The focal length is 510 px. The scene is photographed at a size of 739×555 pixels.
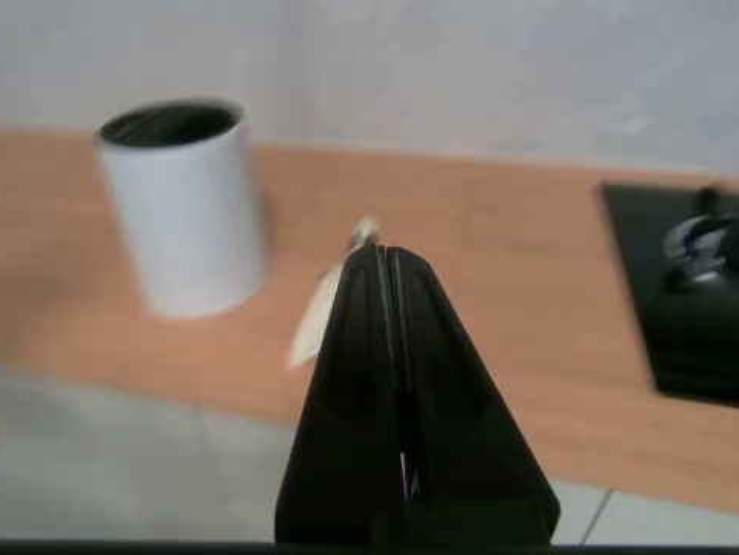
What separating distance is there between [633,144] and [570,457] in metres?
0.55

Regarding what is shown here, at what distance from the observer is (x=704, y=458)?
1.289ft

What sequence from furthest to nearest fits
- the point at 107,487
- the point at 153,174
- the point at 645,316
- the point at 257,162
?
the point at 257,162, the point at 107,487, the point at 645,316, the point at 153,174

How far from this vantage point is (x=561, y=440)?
405 mm

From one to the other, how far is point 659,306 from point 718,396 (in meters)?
0.11

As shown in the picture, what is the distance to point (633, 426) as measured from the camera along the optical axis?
41.5 cm

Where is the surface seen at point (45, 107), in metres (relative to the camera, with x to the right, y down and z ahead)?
(-0.653, -0.343, 0.987)

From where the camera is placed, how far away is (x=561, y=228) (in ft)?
2.13

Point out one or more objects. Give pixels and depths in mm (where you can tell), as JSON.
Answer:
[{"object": "holder", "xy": [183, 205], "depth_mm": 451}, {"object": "knife", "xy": [327, 302]}]

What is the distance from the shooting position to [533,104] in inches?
30.13

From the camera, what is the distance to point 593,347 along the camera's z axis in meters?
0.48

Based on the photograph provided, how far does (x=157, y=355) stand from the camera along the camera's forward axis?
0.48 metres

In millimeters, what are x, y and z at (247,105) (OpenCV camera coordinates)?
(-215, -299, 874)

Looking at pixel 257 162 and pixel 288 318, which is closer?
pixel 288 318

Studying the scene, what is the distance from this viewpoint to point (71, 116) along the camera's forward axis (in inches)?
38.75

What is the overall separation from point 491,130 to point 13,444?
32.29 inches

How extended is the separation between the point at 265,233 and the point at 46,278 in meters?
0.27

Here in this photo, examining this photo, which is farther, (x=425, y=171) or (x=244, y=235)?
(x=425, y=171)
